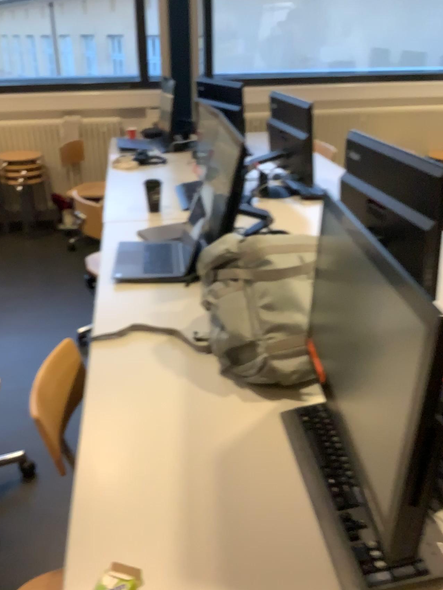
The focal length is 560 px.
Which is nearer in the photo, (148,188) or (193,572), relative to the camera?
(193,572)

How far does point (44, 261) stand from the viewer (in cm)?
405

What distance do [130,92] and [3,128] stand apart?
1072 millimetres

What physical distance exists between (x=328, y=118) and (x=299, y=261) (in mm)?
3850

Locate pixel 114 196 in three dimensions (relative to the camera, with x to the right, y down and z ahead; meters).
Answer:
(-0.53, -0.50, 2.79)

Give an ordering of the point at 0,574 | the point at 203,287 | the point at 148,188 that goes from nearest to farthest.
the point at 203,287, the point at 0,574, the point at 148,188

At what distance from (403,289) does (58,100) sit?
4345 millimetres

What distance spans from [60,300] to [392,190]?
2.39m

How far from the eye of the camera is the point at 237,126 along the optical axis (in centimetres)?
392

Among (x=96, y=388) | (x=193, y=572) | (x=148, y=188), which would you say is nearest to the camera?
(x=193, y=572)

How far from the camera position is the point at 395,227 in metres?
1.58

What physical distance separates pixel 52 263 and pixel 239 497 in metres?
3.30

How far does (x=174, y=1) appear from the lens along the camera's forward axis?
14.0 ft

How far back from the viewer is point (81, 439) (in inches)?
46.2

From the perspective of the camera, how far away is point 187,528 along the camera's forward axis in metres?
0.95

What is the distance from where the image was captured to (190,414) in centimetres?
124

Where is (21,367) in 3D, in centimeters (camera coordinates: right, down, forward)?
(-98, 36, 273)

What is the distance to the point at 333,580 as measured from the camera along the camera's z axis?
862mm

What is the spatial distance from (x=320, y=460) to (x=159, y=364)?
0.51 meters

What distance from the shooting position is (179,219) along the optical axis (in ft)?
8.42

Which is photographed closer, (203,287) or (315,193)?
(203,287)

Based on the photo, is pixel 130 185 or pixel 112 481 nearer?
pixel 112 481

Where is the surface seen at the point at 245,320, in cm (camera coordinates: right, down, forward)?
(6, 6, 132)
